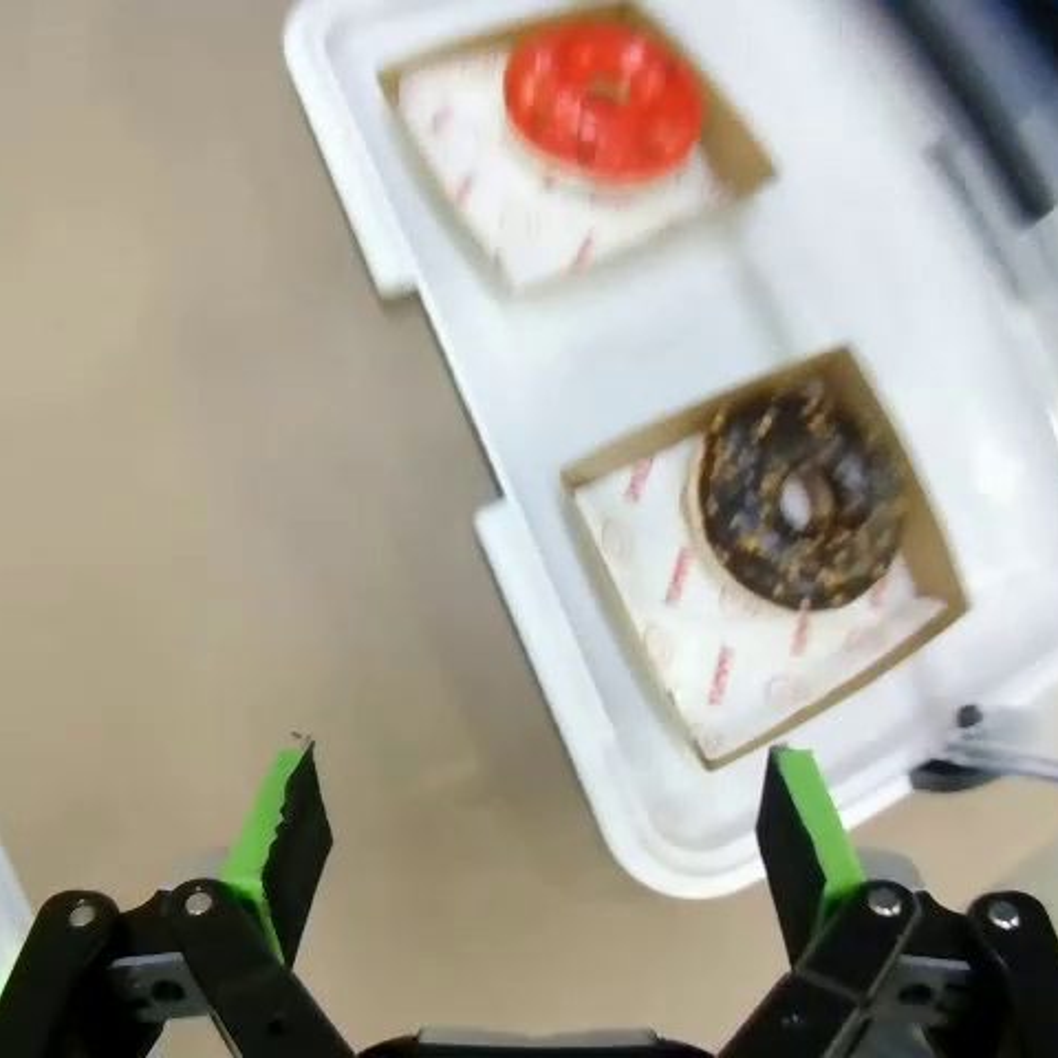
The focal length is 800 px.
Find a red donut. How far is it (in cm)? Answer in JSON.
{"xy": [605, 104], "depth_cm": 31.1}
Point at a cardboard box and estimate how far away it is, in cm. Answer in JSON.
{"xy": [924, 563], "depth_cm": 32.2}
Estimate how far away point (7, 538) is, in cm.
29.9
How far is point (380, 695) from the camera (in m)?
0.31
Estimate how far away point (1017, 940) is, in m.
0.08
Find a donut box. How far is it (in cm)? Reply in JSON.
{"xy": [741, 666], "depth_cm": 32.2}
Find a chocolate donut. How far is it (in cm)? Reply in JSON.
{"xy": [801, 508], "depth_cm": 30.2}
